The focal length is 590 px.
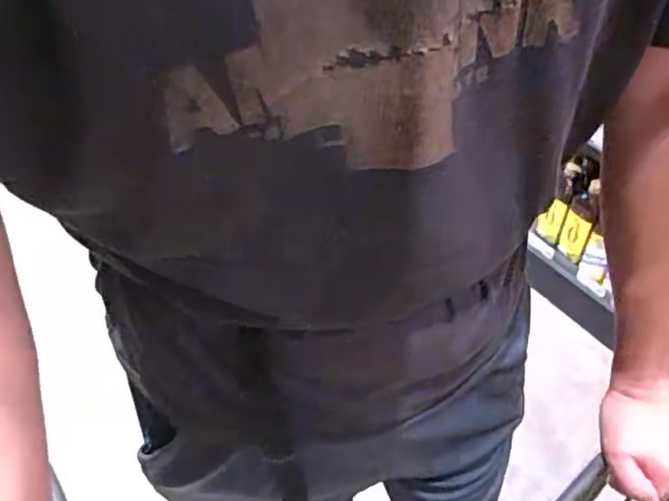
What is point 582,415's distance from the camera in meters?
1.329

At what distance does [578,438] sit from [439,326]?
109.6 cm

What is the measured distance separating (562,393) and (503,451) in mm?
840

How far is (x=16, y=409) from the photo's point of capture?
325 mm

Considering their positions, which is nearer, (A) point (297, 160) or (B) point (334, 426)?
(A) point (297, 160)

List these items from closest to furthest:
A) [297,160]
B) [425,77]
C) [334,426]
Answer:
[425,77] < [297,160] < [334,426]

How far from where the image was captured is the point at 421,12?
0.232 metres

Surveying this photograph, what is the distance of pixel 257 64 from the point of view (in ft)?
0.767

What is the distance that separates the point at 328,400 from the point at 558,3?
0.959ft

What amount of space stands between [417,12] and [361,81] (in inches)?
1.42

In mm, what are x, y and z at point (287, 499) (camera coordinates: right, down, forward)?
(-39, 225, 511)

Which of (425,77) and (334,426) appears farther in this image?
(334,426)

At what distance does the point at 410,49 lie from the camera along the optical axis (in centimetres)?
24.1

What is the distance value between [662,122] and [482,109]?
152mm

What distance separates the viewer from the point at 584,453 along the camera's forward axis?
125.4 centimetres

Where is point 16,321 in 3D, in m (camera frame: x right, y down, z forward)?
(-0.160, 0.038, 0.314)

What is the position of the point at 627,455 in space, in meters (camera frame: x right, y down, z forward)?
(0.240, 0.167, 0.440)

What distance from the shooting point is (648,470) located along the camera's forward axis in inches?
17.37

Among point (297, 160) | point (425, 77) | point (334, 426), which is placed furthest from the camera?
point (334, 426)

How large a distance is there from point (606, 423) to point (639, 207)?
19.5cm

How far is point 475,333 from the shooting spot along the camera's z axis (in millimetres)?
431

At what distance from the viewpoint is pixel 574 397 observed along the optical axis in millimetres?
1380
